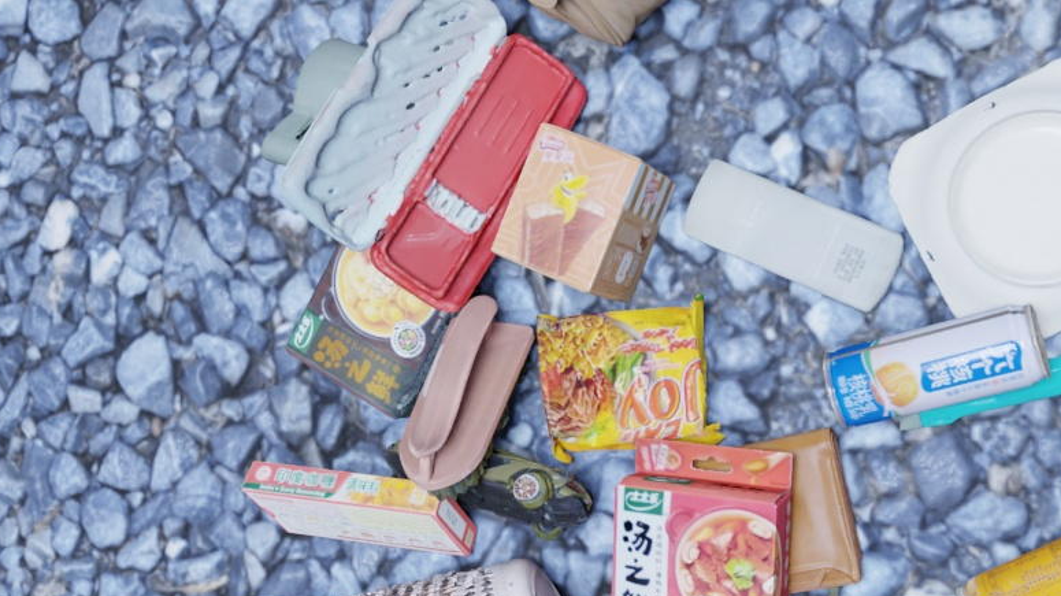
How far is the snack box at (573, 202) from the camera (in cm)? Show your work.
Endpoints: (514, 188), (653, 243)
Physical size ≈ 10.4 cm
Size in pixels = √((653 − 514)² + (243 − 188)²) = 149 px
Focal length ≈ 1260 px
Depth = focal length × physical size / size in pixels = 1260 × 10.4 / 149 = 87.9 cm
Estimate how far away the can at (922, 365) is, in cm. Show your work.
Endpoints: (826, 391), (1041, 341)
Physical size ≈ 14.2 cm
Size in pixels = √((1041 − 826)² + (391 − 341)²) = 221 px
Depth = focal length × physical size / size in pixels = 1260 × 14.2 / 221 = 81.0 cm
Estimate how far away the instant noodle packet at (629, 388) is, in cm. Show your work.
Endpoints: (541, 391), (707, 369)
Physical size ≈ 11.8 cm
Size in pixels = √((707 − 541)² + (391 − 369)²) = 167 px
Depth = focal length × physical size / size in pixels = 1260 × 11.8 / 167 = 89.0 cm
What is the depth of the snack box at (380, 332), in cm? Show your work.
Endpoints: (312, 295), (431, 368)
Physical size ≈ 10.4 cm
Size in pixels = √((431 − 312)² + (368 − 295)²) = 140 px
Depth = focal length × physical size / size in pixels = 1260 × 10.4 / 140 = 93.6 cm
